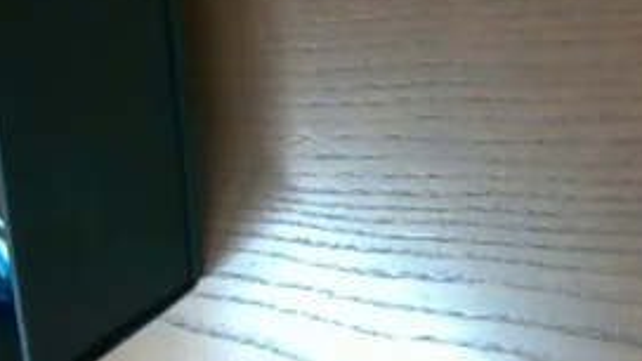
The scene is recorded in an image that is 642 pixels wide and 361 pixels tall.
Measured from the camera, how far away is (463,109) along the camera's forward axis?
8.55 inches

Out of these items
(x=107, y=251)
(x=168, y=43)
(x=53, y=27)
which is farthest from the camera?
(x=168, y=43)

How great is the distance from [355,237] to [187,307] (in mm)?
70

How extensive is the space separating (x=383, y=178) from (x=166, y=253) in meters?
0.07

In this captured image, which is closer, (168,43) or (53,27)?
(53,27)

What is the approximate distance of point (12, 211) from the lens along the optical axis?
0.595ft

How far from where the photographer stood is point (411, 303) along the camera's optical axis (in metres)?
0.24

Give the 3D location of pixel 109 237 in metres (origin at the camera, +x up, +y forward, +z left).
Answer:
(-0.015, 0.214, 0.059)

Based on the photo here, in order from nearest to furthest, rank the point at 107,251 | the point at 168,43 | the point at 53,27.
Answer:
the point at 53,27 < the point at 107,251 < the point at 168,43

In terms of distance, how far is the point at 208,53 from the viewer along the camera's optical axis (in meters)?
0.24

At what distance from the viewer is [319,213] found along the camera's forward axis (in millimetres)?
241

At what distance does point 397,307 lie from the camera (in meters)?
0.24

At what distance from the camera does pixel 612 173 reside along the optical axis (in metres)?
0.21

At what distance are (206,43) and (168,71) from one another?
0.02 metres

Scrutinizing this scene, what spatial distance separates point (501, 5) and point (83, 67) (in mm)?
113

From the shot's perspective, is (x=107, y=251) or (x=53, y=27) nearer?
(x=53, y=27)

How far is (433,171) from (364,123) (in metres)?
0.03

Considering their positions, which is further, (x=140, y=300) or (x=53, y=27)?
(x=140, y=300)

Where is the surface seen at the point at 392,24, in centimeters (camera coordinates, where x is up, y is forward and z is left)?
(4.5, 21.9, -2.1)

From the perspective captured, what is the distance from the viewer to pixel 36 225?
0.618ft

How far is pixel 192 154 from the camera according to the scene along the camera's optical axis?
0.25 metres

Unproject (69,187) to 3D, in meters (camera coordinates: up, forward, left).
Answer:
(-0.002, 0.198, 0.065)

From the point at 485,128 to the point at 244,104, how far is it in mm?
76
